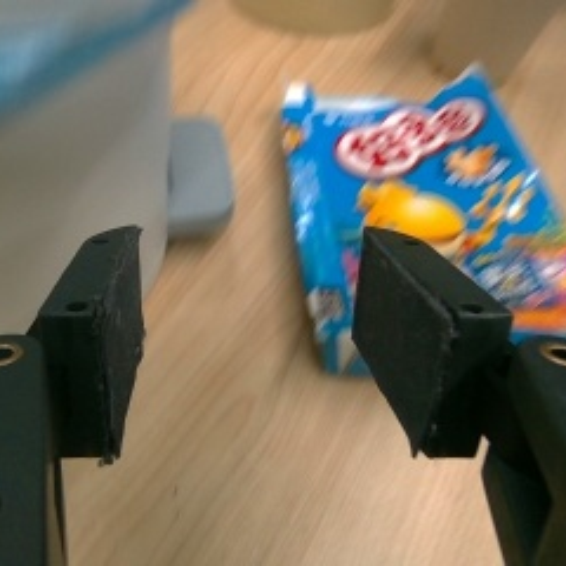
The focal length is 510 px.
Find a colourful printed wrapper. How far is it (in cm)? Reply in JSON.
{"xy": [420, 170], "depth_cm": 24.4}
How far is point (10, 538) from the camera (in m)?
0.043
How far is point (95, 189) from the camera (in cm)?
15.0
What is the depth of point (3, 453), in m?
0.051
